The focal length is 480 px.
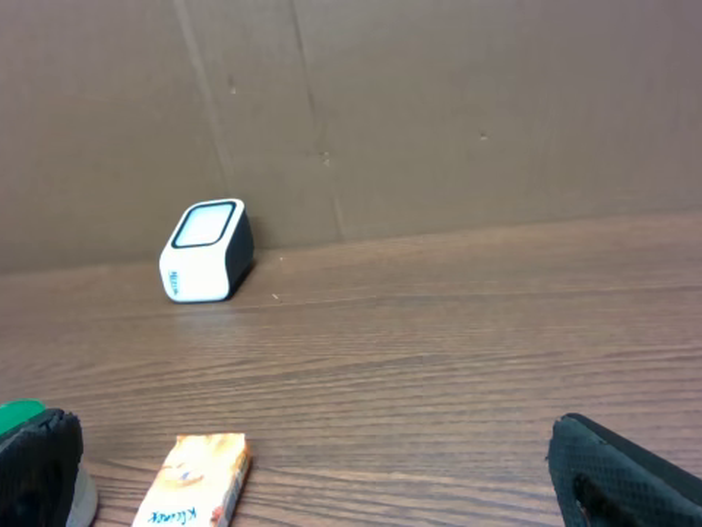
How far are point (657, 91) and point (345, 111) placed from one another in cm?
34.0

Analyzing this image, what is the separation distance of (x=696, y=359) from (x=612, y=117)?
0.982 ft

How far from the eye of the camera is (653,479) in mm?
70

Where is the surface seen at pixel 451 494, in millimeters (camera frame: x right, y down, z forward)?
(60, 139, 288)

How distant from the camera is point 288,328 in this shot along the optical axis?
0.486m

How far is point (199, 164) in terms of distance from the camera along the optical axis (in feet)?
2.154

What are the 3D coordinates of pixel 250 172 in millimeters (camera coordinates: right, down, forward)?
(-139, -126, 648)

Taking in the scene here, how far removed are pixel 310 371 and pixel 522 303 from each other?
0.209 m

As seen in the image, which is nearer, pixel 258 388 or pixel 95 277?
pixel 258 388

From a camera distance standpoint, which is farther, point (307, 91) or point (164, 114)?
point (164, 114)

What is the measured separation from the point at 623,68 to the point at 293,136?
1.248ft

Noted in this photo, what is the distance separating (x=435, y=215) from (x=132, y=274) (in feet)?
1.489

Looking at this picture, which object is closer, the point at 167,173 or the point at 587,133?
the point at 587,133

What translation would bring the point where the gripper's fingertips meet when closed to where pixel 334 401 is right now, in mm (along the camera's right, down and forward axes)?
(-8, 75, 282)

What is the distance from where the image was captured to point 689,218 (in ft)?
1.801

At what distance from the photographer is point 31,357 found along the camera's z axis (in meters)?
0.522

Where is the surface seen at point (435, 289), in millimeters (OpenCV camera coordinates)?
(88, 27, 507)

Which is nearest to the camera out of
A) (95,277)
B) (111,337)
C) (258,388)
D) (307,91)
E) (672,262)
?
(258,388)

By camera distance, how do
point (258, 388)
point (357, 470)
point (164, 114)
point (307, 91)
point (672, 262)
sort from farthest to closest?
point (164, 114) → point (307, 91) → point (672, 262) → point (258, 388) → point (357, 470)

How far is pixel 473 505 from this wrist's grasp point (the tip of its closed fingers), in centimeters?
22.6

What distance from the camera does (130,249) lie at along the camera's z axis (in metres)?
0.751

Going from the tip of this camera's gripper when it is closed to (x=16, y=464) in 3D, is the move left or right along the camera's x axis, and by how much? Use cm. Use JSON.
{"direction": "left", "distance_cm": 4.7}

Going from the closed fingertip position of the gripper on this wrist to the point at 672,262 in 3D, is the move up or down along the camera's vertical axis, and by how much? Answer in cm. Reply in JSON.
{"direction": "up", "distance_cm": 3.5}

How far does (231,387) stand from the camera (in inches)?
16.37

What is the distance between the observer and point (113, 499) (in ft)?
1.058

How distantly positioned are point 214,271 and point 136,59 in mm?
309

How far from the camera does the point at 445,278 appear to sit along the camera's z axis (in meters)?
0.522
